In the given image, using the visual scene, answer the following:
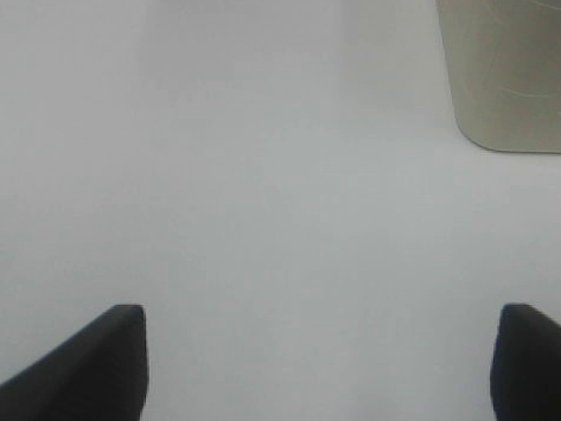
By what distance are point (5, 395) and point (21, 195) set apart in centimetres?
35.0

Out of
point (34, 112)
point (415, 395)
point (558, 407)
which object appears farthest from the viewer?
point (34, 112)

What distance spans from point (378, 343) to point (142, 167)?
0.200 m

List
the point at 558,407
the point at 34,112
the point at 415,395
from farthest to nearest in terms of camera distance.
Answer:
the point at 34,112, the point at 415,395, the point at 558,407

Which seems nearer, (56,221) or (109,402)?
(109,402)

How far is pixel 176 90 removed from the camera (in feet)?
1.501

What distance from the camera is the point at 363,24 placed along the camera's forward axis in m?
0.495

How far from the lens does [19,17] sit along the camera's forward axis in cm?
50.2

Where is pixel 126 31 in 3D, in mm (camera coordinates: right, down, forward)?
(-125, -146, 492)

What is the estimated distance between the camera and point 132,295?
14.48 inches

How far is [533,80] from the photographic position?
354 mm

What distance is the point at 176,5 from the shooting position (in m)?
0.510

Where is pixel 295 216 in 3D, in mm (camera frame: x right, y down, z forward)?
(10, 4, 395)

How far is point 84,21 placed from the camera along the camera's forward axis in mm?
499

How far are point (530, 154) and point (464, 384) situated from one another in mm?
180

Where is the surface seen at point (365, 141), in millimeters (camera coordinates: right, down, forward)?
(62, -50, 428)

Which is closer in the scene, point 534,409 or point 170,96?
point 534,409

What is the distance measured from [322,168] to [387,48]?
13.6 centimetres

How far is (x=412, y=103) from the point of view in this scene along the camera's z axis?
446 mm

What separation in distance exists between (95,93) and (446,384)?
32.3 centimetres

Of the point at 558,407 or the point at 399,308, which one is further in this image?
the point at 399,308

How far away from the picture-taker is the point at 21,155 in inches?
16.77

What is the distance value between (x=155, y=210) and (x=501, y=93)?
9.34 inches
